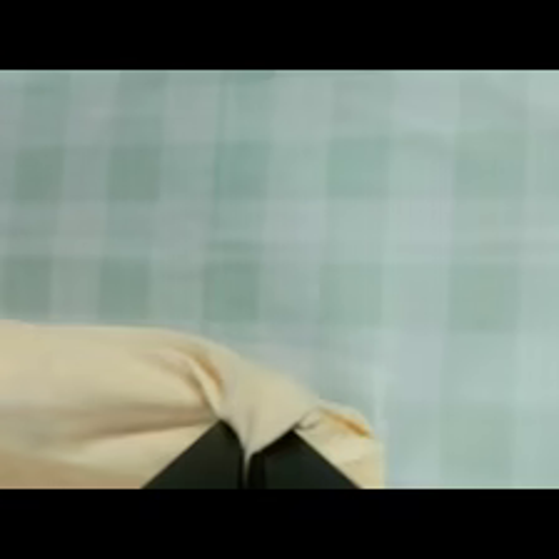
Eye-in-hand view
What distance separates the surface at (395, 390) from the camera in cm? It's roughly 35.1 cm from the lens.
More than 16 cm between the camera and the surface at (482, 338)? Answer yes or no. Yes.
Camera distance of the surface at (520, 253) in cm? The surface at (520, 253) sits about 34.0 cm away.
